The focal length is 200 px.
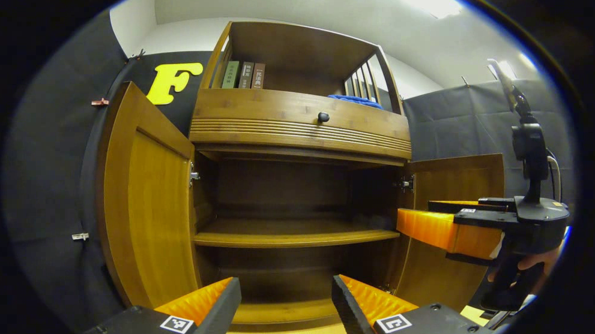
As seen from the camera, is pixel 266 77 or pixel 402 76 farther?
pixel 402 76

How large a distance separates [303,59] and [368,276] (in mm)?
1058

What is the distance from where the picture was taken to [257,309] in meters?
0.429

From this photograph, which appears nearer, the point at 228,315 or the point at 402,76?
the point at 228,315

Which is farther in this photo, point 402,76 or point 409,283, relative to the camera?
point 402,76

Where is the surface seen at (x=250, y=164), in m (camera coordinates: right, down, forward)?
(-0.184, -0.016, 0.741)

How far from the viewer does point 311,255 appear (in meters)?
0.781

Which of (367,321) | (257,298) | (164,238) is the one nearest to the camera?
(367,321)

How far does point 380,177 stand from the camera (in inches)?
23.88

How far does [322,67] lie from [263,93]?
562 mm

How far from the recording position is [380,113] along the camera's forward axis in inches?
18.89

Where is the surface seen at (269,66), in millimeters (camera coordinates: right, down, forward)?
(-121, -552, 802)

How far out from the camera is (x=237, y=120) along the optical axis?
1.254ft

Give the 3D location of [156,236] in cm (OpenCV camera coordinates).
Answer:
(-15.4, 8.2, 15.5)

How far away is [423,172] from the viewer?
416 millimetres

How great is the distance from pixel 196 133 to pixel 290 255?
0.683 metres

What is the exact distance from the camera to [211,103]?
373 mm

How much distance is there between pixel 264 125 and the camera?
1.293 ft

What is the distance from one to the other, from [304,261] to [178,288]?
68.2 cm

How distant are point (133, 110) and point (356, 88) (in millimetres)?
918

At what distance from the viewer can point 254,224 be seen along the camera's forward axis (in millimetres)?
561

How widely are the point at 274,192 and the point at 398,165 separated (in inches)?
18.72

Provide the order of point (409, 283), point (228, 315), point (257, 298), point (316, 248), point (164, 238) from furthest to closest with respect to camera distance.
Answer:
point (316, 248)
point (257, 298)
point (409, 283)
point (164, 238)
point (228, 315)
